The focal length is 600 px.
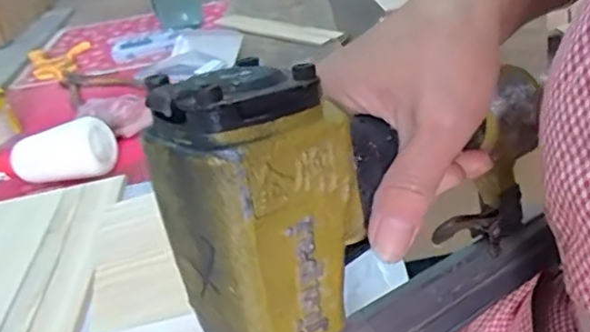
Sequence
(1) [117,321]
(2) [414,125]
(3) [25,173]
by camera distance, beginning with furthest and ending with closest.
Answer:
(3) [25,173], (1) [117,321], (2) [414,125]

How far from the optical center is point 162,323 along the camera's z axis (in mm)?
363

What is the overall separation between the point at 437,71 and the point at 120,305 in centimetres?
25.5

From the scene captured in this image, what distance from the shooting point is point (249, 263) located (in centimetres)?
19.7

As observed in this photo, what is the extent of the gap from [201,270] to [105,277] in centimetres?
22.4

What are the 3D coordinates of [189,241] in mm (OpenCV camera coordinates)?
(-34, 25, 209)

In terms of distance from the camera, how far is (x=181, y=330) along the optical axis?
354 mm

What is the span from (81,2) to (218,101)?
1.390 m

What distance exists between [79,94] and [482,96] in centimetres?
80.9

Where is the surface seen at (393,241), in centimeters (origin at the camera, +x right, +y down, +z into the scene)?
(4.0, 3.0, 23.5)

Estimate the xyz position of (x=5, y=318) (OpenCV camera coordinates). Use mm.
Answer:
(-212, 114, 491)

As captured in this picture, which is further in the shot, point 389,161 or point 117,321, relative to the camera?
point 117,321

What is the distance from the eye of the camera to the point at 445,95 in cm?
22.8

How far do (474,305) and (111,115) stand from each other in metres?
0.578

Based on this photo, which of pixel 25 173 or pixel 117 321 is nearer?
pixel 117 321

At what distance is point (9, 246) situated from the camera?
577 millimetres

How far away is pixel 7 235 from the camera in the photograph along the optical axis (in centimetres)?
59.4

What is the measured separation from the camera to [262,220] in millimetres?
196

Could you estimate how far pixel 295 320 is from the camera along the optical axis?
21.3cm

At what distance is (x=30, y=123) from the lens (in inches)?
33.40

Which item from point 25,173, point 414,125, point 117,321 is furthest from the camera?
point 25,173

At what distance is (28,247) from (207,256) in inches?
16.39
